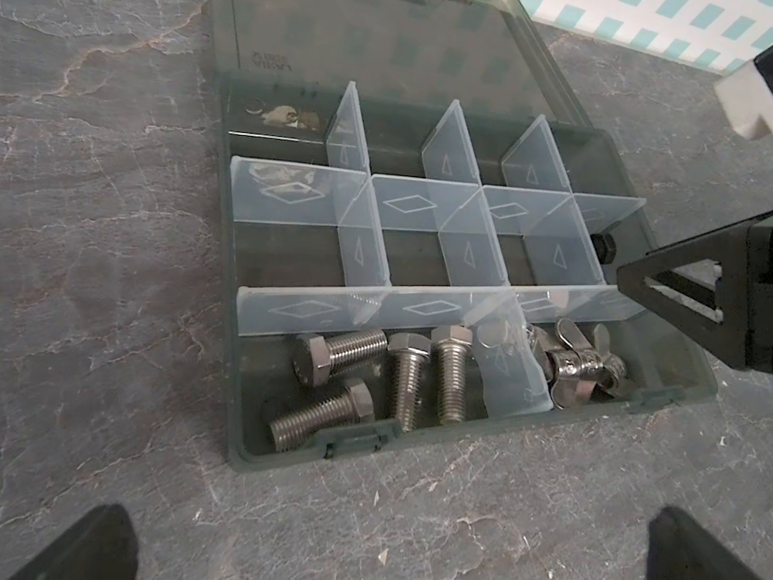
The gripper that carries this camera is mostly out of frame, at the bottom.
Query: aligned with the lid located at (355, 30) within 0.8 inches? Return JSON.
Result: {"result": false}
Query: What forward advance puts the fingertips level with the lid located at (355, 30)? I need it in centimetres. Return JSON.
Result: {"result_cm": 38.9}
